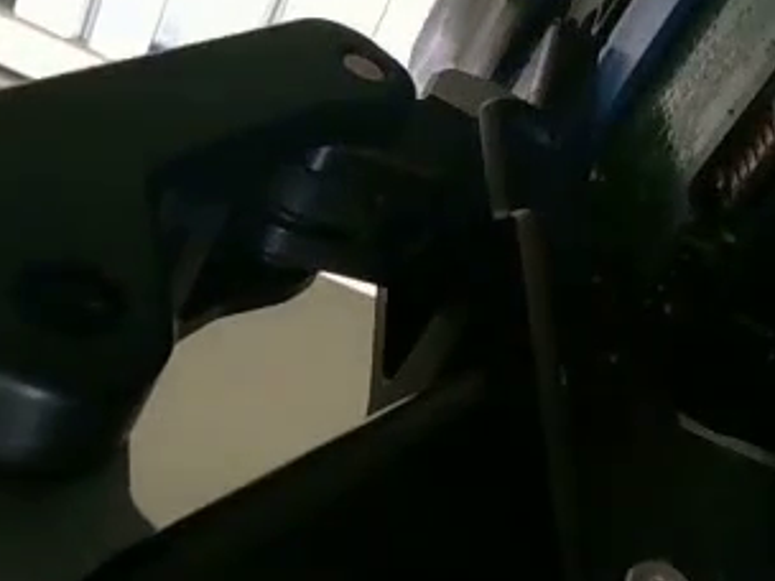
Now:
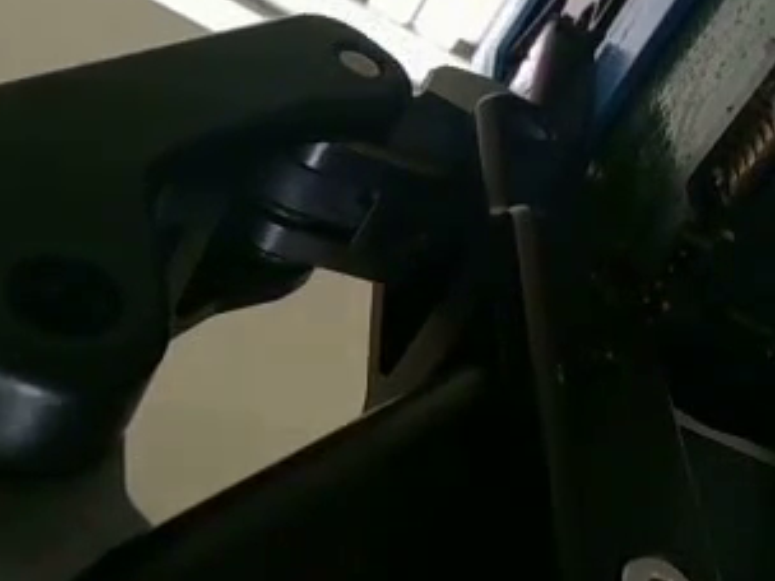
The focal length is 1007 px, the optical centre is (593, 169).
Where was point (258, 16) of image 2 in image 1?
hidden
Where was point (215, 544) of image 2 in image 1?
on the gripper
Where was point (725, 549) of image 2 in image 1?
on the gripper
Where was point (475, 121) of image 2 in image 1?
on the gripper
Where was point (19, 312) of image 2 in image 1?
on the gripper
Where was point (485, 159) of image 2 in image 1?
on the gripper
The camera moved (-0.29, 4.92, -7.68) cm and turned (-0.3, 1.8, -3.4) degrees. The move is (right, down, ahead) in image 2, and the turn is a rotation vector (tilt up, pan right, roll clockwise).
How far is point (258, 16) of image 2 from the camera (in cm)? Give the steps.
Match in image 1: hidden, so can't triangulate
Depth by eye ≈ 34.1 cm
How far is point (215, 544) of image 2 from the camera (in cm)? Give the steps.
Match in image 1: it moves with the camera, so can't triangulate
Depth by eye ≈ 6.0 cm
